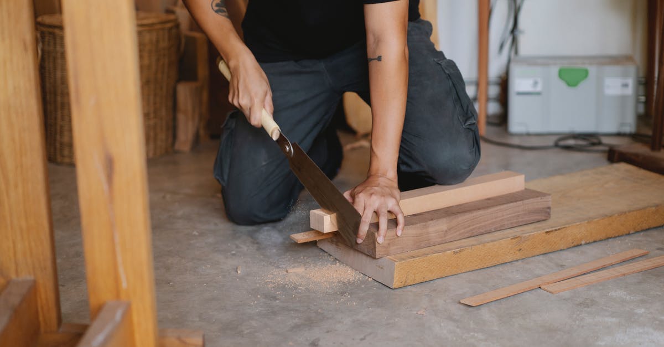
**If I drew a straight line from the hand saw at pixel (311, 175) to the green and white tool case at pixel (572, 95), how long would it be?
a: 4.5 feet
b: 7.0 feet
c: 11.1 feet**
a

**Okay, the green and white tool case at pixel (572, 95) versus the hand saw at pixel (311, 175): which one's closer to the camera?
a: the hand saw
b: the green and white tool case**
a

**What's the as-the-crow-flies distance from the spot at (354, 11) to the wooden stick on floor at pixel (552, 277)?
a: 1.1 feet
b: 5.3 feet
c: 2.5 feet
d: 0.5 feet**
c

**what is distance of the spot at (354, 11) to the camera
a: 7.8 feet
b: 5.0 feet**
a

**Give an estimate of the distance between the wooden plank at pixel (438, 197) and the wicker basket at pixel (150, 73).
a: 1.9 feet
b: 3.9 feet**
b

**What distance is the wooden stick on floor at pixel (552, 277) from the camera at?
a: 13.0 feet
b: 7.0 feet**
b

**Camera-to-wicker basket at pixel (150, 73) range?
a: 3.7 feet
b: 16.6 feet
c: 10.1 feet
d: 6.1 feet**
c

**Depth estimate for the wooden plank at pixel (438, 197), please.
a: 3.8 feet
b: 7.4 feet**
b

